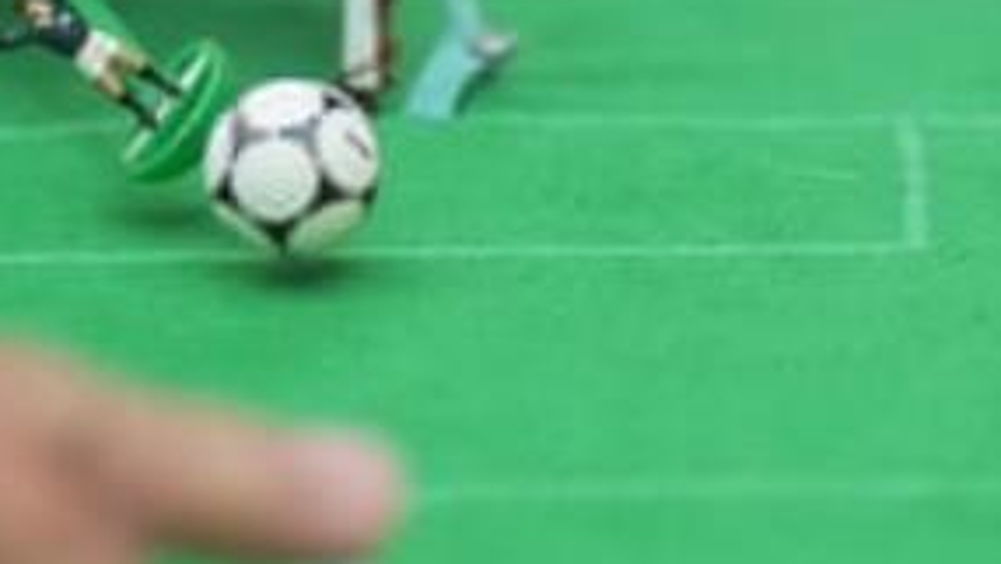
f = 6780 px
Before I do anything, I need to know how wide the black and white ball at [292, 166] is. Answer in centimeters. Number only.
2.0
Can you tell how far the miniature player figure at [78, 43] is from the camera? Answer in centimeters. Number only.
81.1
